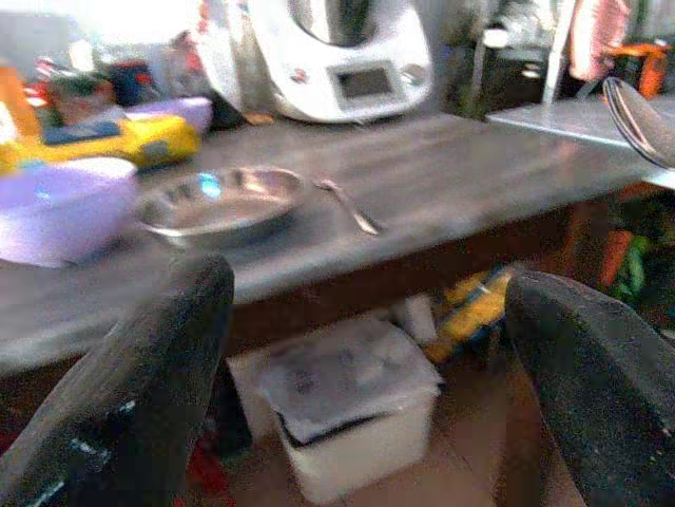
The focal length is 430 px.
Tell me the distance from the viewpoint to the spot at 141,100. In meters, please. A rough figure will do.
0.76 m
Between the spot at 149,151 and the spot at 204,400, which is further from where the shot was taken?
the spot at 149,151
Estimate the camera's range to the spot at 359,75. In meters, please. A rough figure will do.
0.71 m
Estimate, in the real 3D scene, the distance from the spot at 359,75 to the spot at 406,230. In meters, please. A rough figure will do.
0.44 m
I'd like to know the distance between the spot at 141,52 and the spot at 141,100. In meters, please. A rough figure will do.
0.10 m
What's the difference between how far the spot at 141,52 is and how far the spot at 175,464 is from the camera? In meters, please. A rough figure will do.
0.71 m
